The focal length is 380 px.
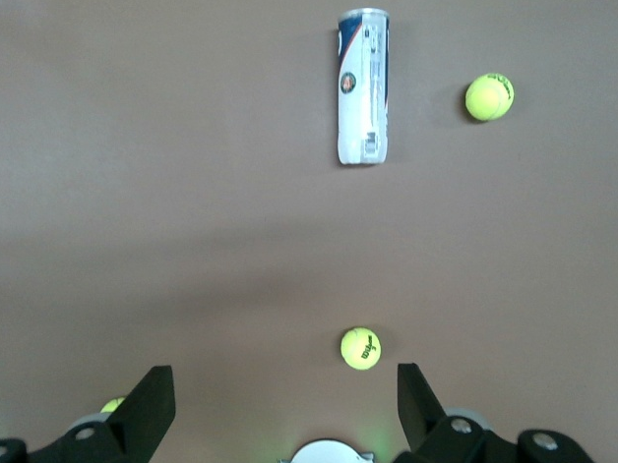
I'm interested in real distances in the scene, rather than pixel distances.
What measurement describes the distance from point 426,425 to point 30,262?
0.783 m

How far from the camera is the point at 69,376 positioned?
725mm

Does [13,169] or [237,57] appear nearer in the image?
[237,57]

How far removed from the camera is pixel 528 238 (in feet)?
2.118

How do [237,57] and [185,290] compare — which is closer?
[237,57]

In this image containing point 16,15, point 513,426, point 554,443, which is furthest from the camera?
point 513,426

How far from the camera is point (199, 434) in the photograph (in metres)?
0.742

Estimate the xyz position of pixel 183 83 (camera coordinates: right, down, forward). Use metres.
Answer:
(-0.203, -0.241, 0.614)

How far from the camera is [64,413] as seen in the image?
74.1cm

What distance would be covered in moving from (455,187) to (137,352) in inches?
25.42

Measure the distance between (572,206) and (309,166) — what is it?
1.467 ft

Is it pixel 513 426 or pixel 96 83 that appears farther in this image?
pixel 513 426

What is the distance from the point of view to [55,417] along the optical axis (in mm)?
743

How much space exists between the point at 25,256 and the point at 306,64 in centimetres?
59.8

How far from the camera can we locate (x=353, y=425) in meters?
0.728

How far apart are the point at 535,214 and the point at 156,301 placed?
68.0 centimetres

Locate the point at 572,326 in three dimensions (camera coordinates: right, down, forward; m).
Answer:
(0.473, 0.171, 0.674)

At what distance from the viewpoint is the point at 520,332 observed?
680mm

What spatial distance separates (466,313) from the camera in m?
0.676

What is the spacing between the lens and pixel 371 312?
68.1cm

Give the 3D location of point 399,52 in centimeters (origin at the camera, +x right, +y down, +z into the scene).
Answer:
(14.2, -28.2, 59.6)

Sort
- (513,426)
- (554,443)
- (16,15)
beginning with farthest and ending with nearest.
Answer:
1. (513,426)
2. (16,15)
3. (554,443)

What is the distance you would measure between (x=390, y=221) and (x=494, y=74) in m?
0.285
